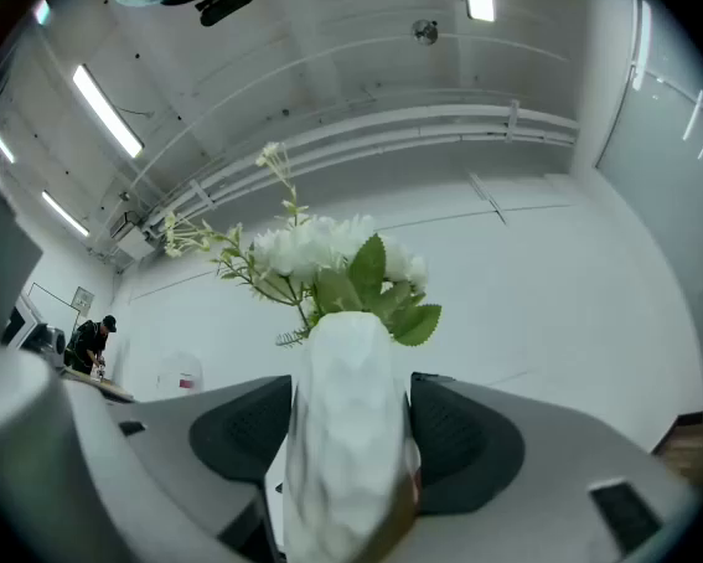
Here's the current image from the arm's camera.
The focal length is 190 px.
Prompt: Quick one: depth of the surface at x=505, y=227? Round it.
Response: 129 cm

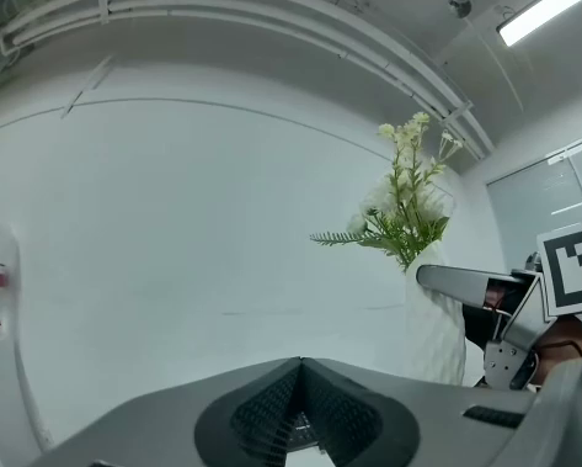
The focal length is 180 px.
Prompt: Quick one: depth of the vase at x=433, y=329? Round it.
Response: 16 cm

